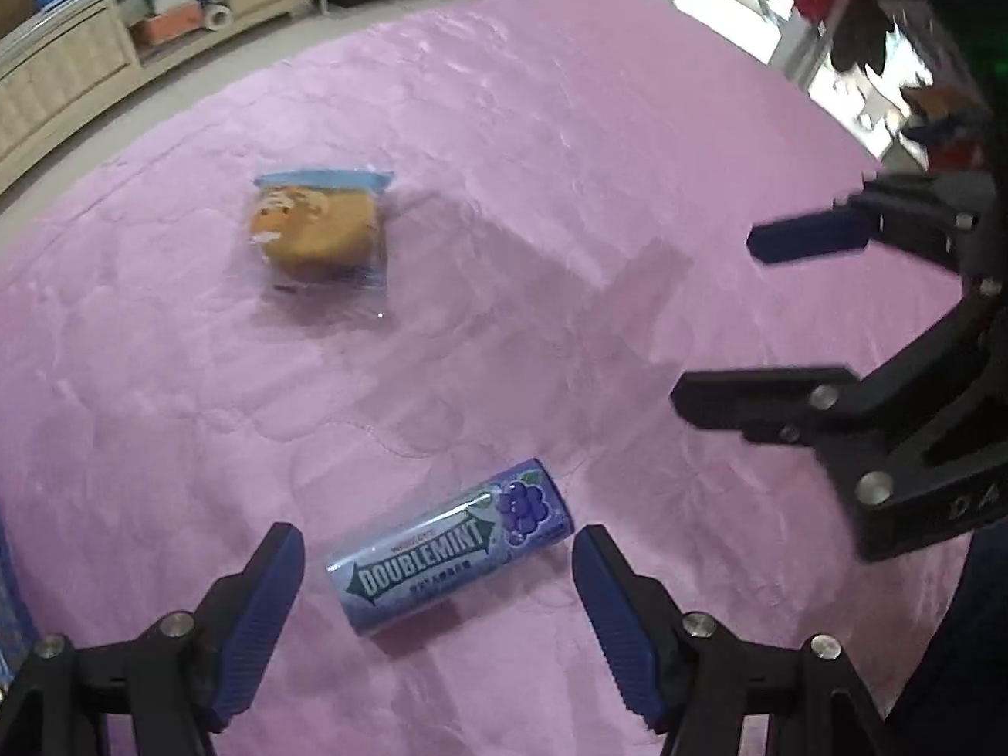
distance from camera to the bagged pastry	17.5 cm
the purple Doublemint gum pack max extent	7.6 cm
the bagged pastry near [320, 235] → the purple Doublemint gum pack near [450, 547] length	12.6 cm
